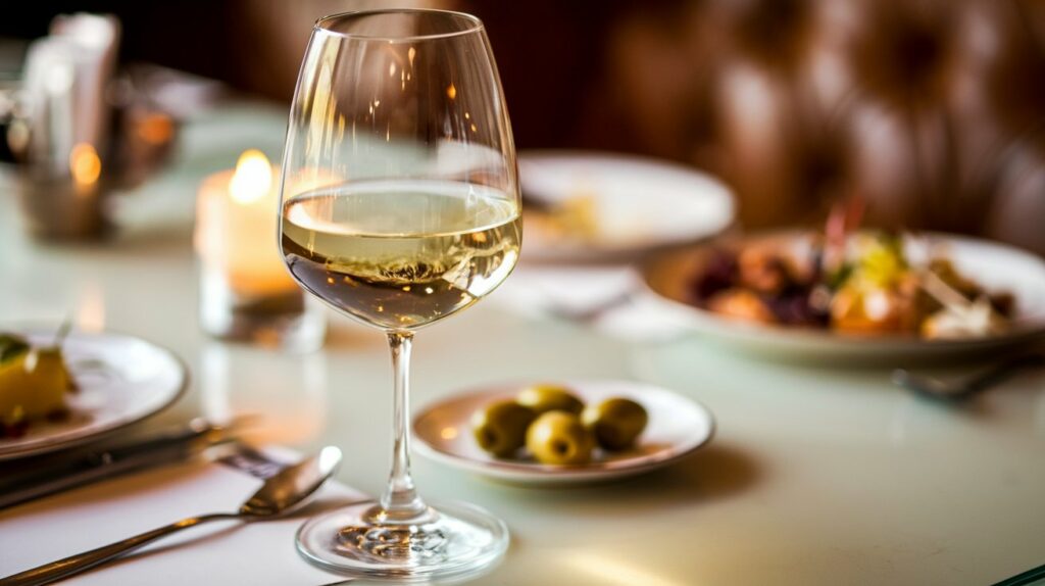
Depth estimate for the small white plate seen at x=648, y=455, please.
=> roughly 772 mm
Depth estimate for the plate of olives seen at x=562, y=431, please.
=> roughly 760 mm
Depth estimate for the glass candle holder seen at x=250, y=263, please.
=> roughly 967 mm
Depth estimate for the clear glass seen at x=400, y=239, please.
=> roughly 679 mm
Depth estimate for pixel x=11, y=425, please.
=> roughly 790 mm
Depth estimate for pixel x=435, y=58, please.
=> roughly 675 mm
